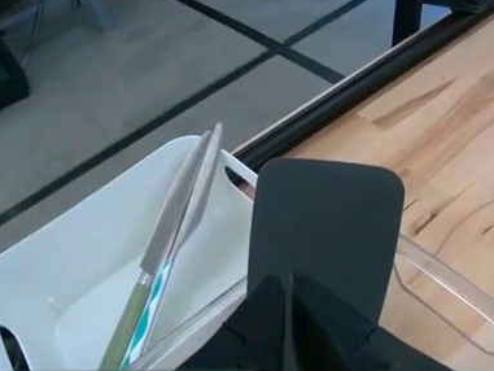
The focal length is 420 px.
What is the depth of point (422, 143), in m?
0.39
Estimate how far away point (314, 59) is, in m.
2.06
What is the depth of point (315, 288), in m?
0.10
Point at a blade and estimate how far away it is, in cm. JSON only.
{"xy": [179, 192], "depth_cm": 31.4}
